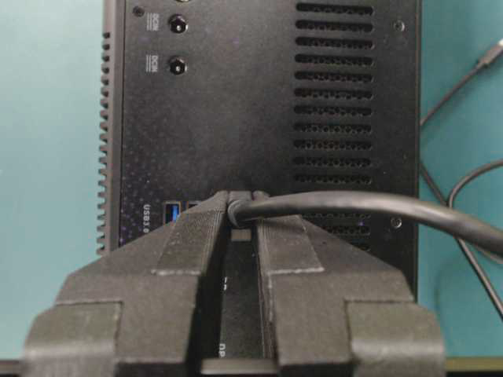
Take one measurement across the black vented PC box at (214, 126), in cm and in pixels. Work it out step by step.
True span ≈ 12.5 cm
Edges: (101, 126), (417, 126)
Span in pixels = 417 - 101 = 316 px
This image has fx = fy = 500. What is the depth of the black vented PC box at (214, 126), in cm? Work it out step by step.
Distance from the camera = focal length * true span / span in pixels = 500 * 12.5 / 316 = 19.8 cm
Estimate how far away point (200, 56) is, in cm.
19.4
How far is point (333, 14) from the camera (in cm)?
19.8
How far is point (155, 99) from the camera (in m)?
0.19
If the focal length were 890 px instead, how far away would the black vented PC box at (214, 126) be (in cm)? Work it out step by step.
Distance from the camera = focal length * true span / span in pixels = 890 * 12.5 / 316 = 35.2 cm
